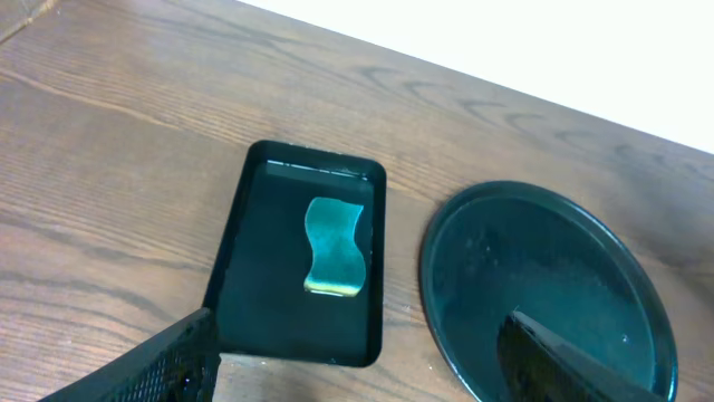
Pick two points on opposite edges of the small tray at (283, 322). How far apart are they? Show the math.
Real span ≈ 26.2 cm
Opposite edges: (288, 358), (311, 149)
Apparent span = √((311 − 288)² + (358 − 149)²) = 210 px
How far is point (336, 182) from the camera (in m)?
0.519
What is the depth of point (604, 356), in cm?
46.7
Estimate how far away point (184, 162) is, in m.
0.487
